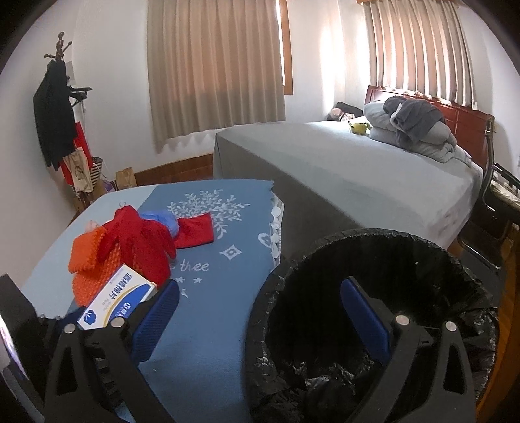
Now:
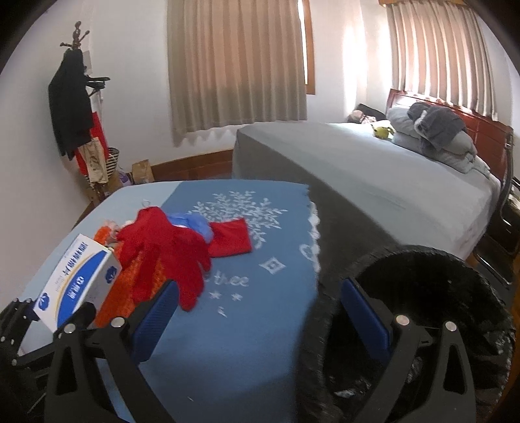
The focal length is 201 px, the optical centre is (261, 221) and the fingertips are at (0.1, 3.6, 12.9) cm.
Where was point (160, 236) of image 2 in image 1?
[132, 230]
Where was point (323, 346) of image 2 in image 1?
[268, 318]
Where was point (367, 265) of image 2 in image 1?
[318, 248]
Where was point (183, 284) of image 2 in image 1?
[152, 270]
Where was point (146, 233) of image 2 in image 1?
[120, 228]
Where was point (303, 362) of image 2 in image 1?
[249, 335]
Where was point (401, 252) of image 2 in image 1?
[358, 235]
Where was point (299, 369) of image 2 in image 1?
[246, 341]
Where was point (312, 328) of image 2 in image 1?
[260, 305]
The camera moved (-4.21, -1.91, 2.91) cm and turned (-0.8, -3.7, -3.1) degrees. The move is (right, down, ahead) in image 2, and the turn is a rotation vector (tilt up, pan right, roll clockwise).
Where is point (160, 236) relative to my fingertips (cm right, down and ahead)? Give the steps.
Same point in image 1: (132, 230)
Lens distortion: too large to triangulate
Estimated depth ≈ 20.7 cm
Right of the camera ≈ -11.4 cm
Down from the camera ≈ 1.7 cm
Offset = (right, down, depth) − fingertips = (-11.4, 1.7, 20.7) − (0.1, 3.6, 12.9) = (-11.5, -1.9, 7.8) cm
Is that point where the fingertips would close? no
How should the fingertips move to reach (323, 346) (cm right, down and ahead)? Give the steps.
Same point in image 1: (268, 318)
Lens distortion: too large to triangulate
Estimated depth ≈ 14.8 cm
Right of the camera ≈ 5.6 cm
Down from the camera ≈ 11.1 cm
Offset = (right, down, depth) − fingertips = (5.6, 11.1, 14.8) − (0.1, 3.6, 12.9) = (5.5, 7.5, 1.9) cm
Is that point where the fingertips would close? no
